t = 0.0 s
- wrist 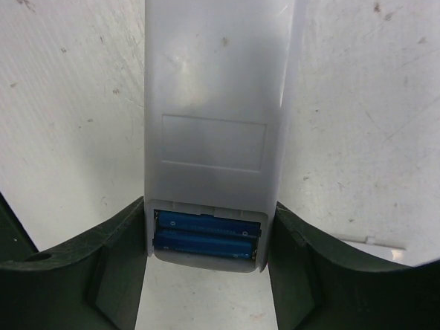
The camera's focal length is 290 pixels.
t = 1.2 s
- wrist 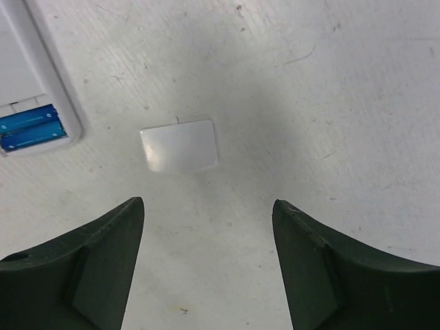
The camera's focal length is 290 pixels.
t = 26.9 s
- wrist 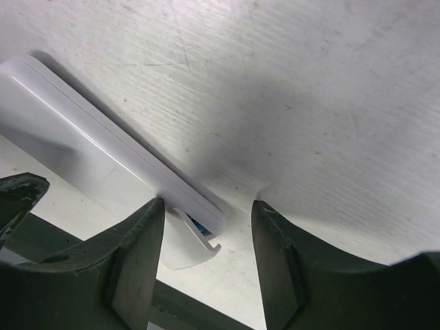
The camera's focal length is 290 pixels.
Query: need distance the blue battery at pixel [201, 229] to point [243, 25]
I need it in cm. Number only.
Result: 10.7
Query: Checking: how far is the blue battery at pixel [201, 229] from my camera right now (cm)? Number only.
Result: 16.2
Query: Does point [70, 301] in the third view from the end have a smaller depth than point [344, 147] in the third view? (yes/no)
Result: yes
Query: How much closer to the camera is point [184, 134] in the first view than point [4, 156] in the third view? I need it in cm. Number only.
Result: 9.9
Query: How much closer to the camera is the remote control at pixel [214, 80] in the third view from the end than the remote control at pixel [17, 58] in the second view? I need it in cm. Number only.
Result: 5.2
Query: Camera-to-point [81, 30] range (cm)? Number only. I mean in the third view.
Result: 11.7
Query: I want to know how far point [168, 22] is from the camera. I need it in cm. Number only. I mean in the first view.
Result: 9.9
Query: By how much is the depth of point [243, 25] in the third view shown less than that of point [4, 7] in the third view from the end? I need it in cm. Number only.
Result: 3.1
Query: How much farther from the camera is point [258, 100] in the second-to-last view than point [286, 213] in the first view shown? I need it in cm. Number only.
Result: 6.5
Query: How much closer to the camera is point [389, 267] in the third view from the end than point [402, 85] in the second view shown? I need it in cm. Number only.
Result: 11.7
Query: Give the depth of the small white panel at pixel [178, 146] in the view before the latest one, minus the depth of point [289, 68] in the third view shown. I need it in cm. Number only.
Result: 9.5
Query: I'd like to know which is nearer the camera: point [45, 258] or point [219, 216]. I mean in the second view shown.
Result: point [45, 258]
